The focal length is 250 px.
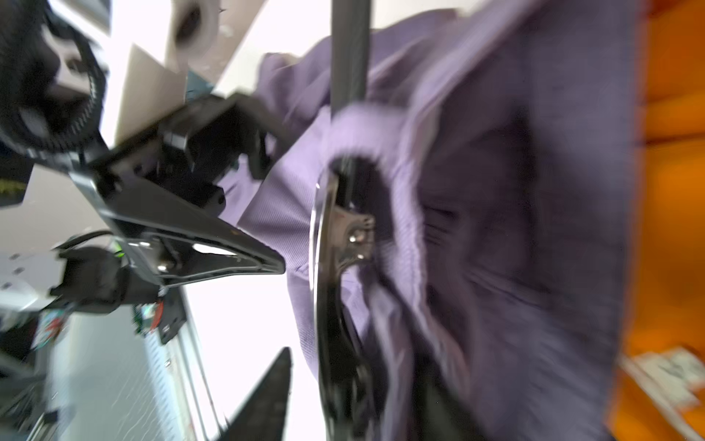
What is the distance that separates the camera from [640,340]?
0.154 meters

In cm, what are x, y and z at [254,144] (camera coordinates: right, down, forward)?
(-7.5, -5.3, 19.3)

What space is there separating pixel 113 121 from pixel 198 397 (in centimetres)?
39.5

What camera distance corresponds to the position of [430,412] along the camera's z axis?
2.81 inches

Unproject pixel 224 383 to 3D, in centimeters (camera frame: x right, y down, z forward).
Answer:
(-17.6, 21.5, 34.5)

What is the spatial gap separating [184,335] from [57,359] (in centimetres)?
61.6

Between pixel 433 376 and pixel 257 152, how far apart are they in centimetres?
18.2

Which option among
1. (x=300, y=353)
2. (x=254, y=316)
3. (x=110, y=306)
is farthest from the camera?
(x=110, y=306)

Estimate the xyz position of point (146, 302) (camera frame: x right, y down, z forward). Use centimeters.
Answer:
(-36.4, 14.1, 43.9)

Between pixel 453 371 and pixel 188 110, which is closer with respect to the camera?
pixel 453 371

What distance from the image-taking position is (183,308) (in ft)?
1.408

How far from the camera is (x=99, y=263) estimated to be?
0.380m

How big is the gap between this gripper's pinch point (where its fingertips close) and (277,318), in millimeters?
255

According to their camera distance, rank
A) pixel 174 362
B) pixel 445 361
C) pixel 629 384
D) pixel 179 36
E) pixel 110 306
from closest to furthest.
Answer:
pixel 445 361, pixel 179 36, pixel 629 384, pixel 110 306, pixel 174 362

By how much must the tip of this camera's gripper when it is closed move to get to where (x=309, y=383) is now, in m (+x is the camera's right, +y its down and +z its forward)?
(-0.047, 0.122, 0.181)

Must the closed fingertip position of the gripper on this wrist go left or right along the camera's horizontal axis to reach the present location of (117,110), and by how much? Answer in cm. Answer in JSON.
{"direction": "left", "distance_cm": 11.2}

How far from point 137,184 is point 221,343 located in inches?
12.75

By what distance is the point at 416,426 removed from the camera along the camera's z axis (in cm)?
8.6

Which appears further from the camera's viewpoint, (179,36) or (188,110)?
(188,110)

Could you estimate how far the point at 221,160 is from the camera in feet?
0.588

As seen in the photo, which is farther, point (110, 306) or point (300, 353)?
point (110, 306)

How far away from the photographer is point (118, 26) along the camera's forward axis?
99 mm

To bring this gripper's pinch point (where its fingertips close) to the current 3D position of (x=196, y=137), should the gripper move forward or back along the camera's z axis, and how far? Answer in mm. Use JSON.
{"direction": "forward", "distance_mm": 53}

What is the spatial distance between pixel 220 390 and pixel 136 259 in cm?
30.6

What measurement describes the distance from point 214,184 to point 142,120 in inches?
2.28

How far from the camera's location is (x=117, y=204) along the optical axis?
0.367 ft

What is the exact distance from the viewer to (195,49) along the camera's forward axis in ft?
0.400
